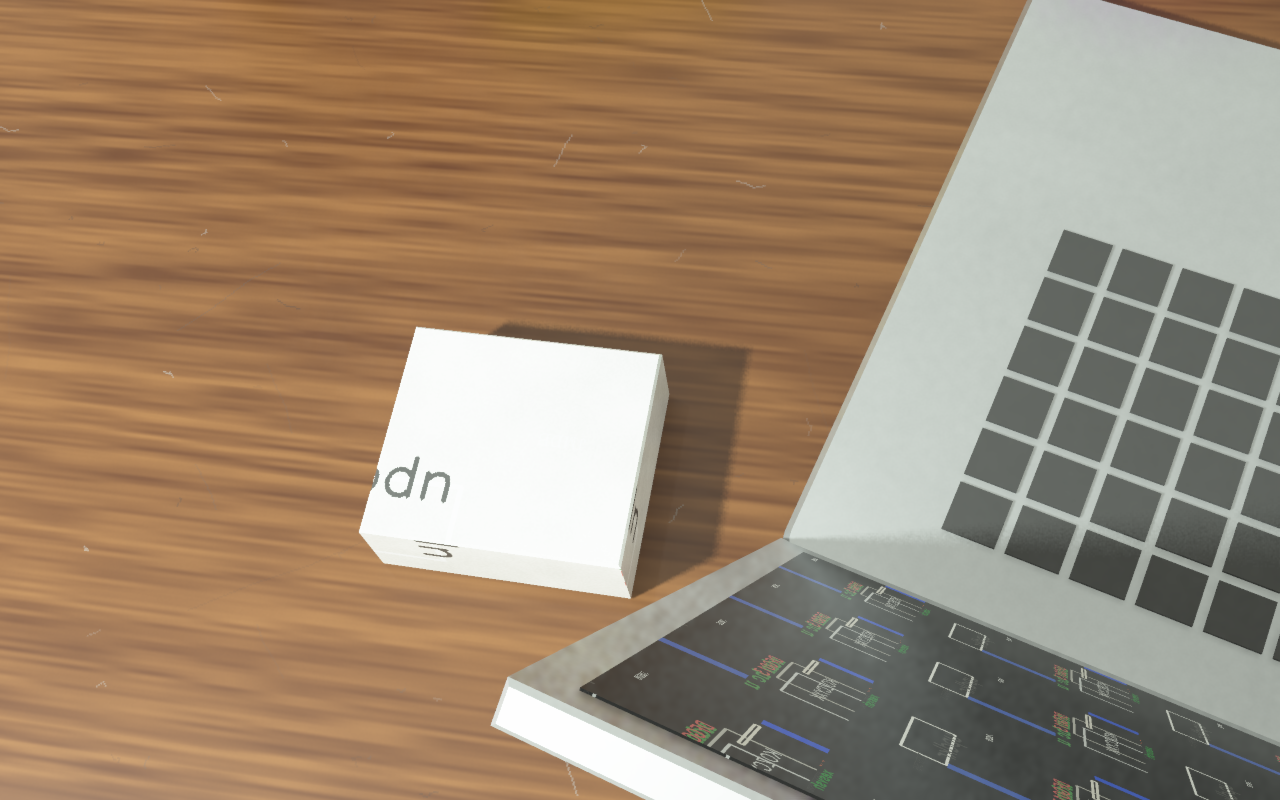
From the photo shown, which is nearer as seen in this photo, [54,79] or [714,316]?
[714,316]

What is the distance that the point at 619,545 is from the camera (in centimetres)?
39.5

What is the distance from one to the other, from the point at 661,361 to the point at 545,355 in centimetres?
3.6

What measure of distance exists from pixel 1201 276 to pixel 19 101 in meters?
0.430

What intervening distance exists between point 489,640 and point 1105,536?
183 millimetres

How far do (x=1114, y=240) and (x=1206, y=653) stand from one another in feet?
0.442

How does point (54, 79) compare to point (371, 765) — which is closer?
point (371, 765)

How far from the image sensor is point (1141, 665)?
1.253 feet

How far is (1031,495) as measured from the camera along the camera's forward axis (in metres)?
0.406

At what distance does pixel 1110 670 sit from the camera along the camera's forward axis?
38.2cm

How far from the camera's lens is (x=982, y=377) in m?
0.425

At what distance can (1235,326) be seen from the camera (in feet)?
1.387

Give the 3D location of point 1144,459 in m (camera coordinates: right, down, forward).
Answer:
(0.148, 0.018, 0.407)

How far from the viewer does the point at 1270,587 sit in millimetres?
387

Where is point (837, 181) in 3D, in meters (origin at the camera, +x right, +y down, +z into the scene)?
(0.068, -0.075, 0.476)

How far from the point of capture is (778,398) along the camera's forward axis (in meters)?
0.442

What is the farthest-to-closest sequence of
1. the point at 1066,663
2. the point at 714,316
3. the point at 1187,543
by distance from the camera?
the point at 714,316 > the point at 1187,543 > the point at 1066,663
